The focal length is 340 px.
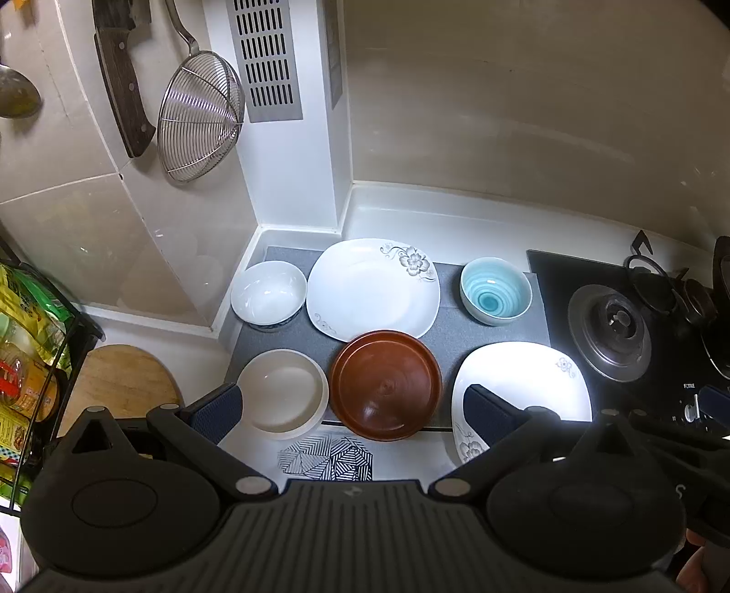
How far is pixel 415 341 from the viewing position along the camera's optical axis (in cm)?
50.5

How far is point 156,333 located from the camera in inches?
22.48

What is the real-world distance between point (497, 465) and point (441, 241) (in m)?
0.642

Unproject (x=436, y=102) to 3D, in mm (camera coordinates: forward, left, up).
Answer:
(523, -130, 365)

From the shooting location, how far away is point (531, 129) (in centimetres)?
51.7

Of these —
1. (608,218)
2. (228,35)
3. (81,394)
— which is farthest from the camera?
(608,218)

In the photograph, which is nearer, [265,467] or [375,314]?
[265,467]

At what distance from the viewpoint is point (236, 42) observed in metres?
0.352

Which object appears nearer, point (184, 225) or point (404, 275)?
point (184, 225)

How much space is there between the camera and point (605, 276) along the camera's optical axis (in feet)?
1.922

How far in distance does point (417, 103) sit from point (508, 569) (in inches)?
25.34

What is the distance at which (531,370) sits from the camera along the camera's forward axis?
47.9cm

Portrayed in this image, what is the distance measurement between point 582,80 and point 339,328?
61.4cm

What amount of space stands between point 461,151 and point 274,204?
1.218ft

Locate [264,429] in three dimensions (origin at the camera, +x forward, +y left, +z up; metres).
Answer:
(0.450, 0.138, -0.169)

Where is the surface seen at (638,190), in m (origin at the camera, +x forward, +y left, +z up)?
(0.530, -0.598, 0.255)

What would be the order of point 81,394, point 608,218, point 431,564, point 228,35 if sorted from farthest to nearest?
point 608,218, point 81,394, point 228,35, point 431,564

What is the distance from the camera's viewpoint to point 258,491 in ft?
0.197

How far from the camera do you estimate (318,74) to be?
0.393 meters

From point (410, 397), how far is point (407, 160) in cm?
45.5

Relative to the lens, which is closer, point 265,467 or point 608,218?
point 265,467

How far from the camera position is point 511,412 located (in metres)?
0.101

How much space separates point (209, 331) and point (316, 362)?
207 mm
